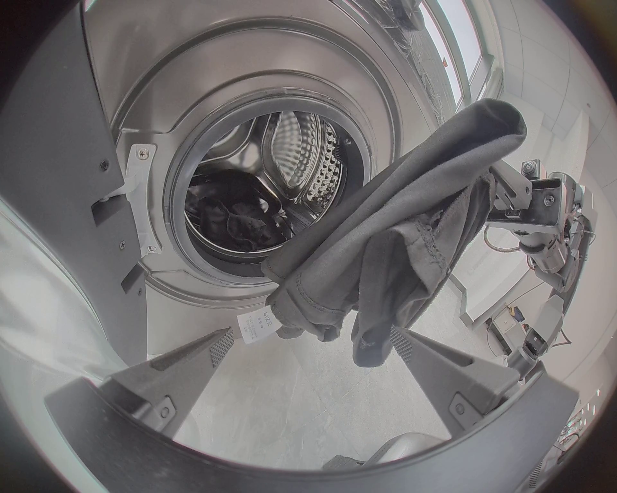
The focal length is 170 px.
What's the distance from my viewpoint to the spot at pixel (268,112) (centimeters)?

approximately 13.0 cm

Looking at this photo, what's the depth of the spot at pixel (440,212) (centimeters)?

approximately 7.7 cm

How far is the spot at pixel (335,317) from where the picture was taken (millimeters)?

approximately 110 mm

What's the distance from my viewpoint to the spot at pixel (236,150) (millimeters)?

approximately 367 mm

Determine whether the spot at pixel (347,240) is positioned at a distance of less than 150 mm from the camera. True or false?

true

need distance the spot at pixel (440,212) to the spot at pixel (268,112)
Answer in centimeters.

approximately 16.5 cm

